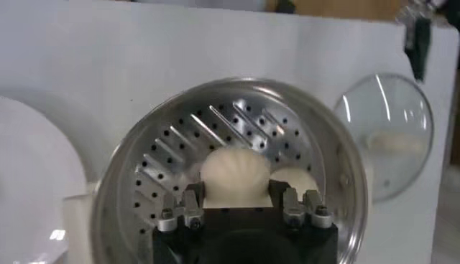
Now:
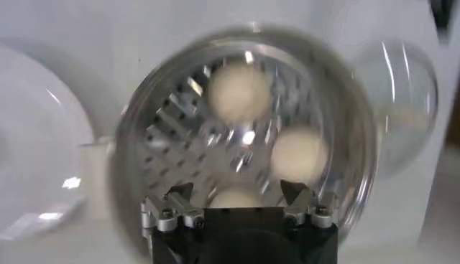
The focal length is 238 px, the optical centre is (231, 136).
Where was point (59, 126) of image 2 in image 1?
[53, 172]
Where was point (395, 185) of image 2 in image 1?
[399, 212]
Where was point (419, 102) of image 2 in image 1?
[415, 128]
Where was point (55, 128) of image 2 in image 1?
[49, 174]
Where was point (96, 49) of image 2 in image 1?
[90, 96]
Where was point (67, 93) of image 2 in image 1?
[61, 140]
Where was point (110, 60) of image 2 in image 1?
[103, 105]
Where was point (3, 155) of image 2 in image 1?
out of view
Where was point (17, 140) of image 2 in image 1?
[11, 188]
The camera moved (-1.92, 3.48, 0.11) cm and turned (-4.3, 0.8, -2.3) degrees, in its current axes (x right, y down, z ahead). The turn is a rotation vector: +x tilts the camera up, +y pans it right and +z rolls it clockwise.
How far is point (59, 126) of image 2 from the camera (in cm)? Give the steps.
In image 1: (53, 172)
Lens distortion: small
Without the rotation = (53, 172) rotated by (4.3, -0.8, 2.3) degrees = (48, 147)
Shift in y = 147 - 126 = 21 px
Pixels from centre = 147 - 136 = 11 px
Depth = (focal length * move down - pixels from centre * move ahead) / shift = (238 * 3.48 - 11 * 0.11) / 21 = (828.24 - 1.21) / 21 = 827.03 / 21 = 39.4 cm
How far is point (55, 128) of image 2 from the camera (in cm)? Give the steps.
In image 1: (49, 174)
Lens distortion: small
Without the rotation = (49, 174) rotated by (4.3, -0.8, 2.3) degrees = (44, 149)
Shift in y = 149 - 128 = 21 px
Pixels from centre = 149 - 136 = 13 px
Depth = (focal length * move down - pixels from centre * move ahead) / shift = (238 * 3.48 - 13 * 0.11) / 21 = (828.24 - 1.43) / 21 = 826.81 / 21 = 39.4 cm
